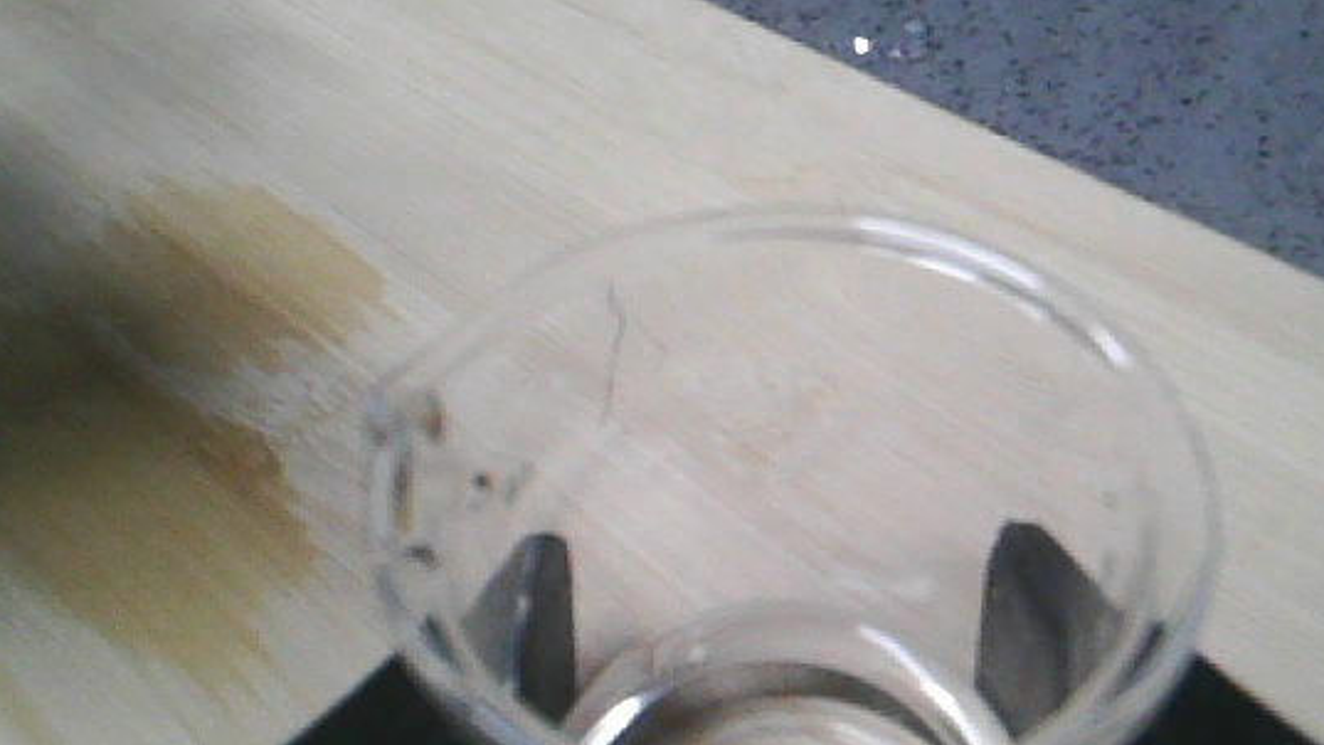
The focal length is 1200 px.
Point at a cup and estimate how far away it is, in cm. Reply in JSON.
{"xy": [795, 534], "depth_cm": 14.4}
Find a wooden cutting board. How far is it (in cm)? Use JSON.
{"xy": [314, 92], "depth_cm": 20.5}
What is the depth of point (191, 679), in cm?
13.1
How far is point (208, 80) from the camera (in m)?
0.208
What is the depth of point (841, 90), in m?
0.204
